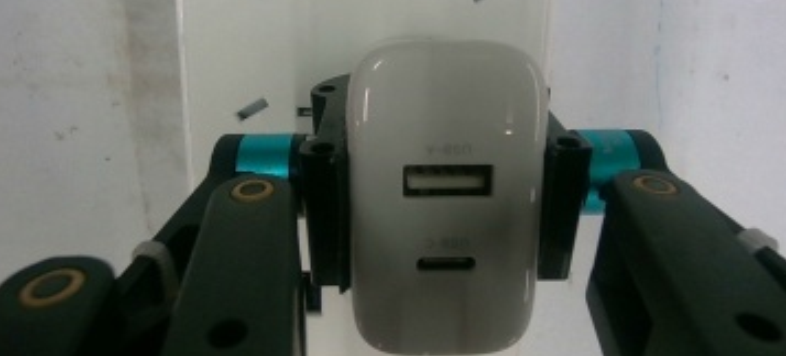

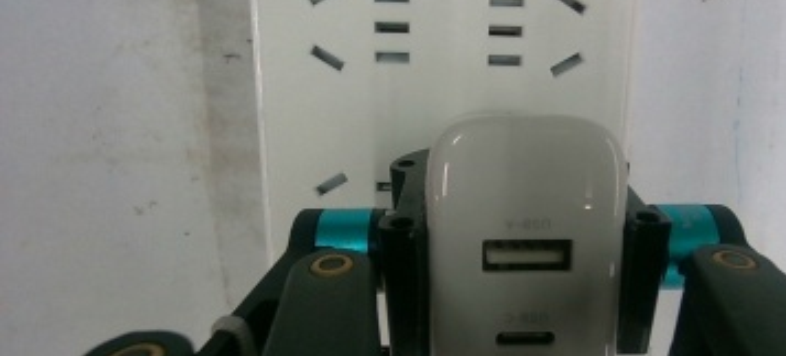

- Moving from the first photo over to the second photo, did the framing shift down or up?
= up
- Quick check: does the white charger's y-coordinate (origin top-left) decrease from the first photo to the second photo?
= no
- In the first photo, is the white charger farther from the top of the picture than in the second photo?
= no
